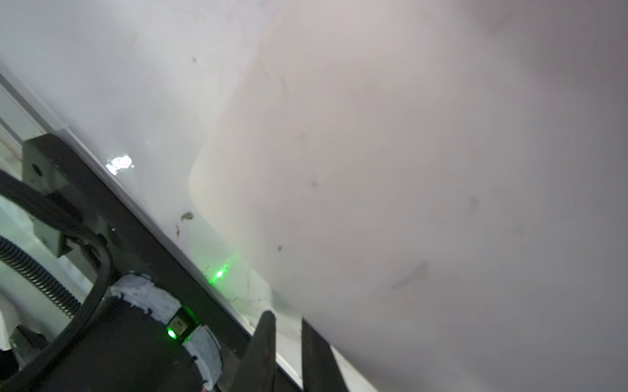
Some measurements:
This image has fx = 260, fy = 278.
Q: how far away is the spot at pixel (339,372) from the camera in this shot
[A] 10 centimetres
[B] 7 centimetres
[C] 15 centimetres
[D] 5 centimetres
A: B
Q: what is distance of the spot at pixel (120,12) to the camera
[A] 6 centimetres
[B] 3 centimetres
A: A
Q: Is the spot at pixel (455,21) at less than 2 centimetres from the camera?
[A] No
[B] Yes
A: A
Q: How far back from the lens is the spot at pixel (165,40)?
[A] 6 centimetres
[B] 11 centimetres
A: A
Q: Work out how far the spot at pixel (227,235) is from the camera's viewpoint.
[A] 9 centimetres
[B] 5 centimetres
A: A
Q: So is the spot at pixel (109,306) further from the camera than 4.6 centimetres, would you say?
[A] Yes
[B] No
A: A
